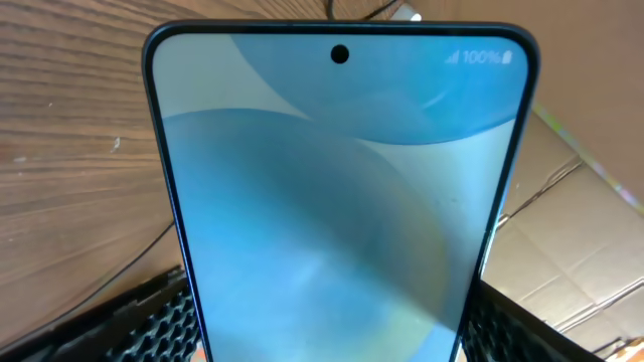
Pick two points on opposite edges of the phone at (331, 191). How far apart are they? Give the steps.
Real size ≈ 6.9 cm
Endpoints: (169, 191), (503, 191)
Size in pixels = 503 - 169 = 334 px
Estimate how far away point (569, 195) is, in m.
0.831
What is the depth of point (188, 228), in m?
0.072
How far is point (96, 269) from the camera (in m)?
0.387
